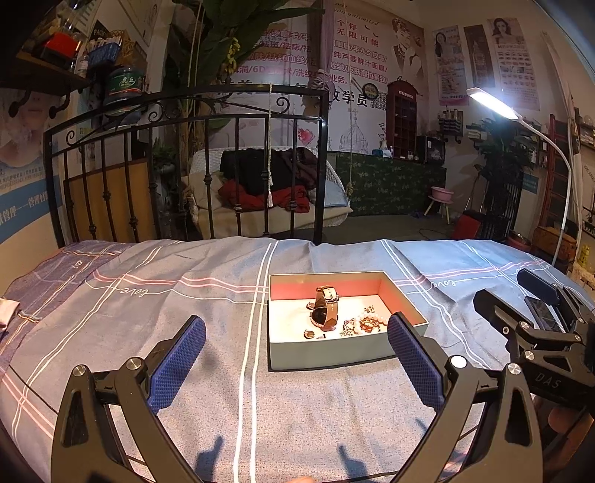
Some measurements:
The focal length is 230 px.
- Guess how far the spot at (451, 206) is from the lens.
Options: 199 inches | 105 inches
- 105 inches
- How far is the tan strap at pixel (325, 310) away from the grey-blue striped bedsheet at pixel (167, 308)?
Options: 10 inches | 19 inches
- 10 inches
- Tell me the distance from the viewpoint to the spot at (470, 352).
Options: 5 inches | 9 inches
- 9 inches
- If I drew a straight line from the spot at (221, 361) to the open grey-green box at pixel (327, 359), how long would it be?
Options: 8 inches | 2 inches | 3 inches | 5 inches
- 5 inches
